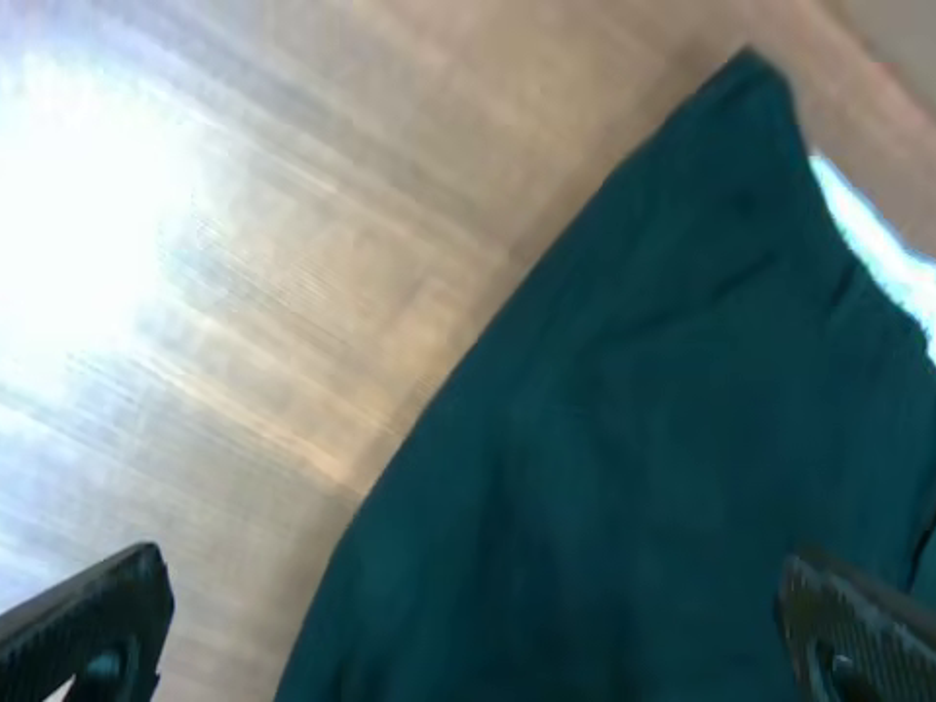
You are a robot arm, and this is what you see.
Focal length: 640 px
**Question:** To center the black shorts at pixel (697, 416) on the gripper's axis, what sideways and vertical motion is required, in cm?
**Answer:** right by 11.7, down by 10.7

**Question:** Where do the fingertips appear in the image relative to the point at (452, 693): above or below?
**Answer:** above

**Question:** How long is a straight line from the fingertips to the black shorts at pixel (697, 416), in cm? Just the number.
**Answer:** 26.9

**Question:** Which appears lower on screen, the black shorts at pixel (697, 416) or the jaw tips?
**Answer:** the jaw tips

